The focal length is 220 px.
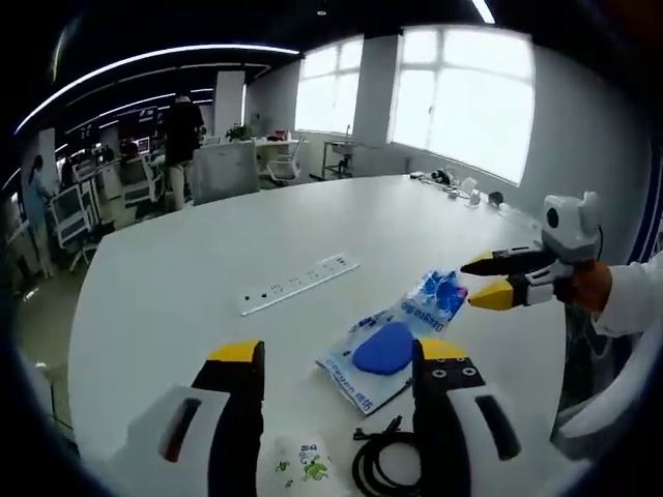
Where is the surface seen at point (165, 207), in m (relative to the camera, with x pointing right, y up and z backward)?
(-2.152, 0.484, -2.056)

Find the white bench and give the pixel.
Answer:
[186,280]

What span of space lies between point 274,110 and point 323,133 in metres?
2.13

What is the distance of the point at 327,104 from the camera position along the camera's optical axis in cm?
318.6

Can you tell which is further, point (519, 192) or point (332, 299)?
point (519, 192)

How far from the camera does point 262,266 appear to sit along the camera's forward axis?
462 millimetres

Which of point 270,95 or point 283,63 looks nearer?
point 283,63

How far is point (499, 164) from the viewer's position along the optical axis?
5.438 feet

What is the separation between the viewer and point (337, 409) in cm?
22.4

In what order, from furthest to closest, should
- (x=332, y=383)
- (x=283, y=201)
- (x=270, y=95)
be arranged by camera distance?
(x=270, y=95) → (x=283, y=201) → (x=332, y=383)

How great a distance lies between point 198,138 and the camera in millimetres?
1815

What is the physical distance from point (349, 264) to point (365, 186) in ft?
2.28

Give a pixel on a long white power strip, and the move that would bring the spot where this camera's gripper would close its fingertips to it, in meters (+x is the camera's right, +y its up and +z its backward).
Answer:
[300, 286], offset (-0.072, -0.028, -0.299)

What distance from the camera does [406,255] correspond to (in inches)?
22.00

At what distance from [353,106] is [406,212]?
283.2 centimetres

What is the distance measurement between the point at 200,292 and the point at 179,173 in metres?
2.29

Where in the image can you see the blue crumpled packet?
(440, 290)

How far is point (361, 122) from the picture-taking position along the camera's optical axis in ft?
9.10

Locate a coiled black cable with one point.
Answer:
(375,467)

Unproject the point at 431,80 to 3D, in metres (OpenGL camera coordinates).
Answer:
(1.088, 1.947, -1.834)

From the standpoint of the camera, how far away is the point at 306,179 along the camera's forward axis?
12.016 ft
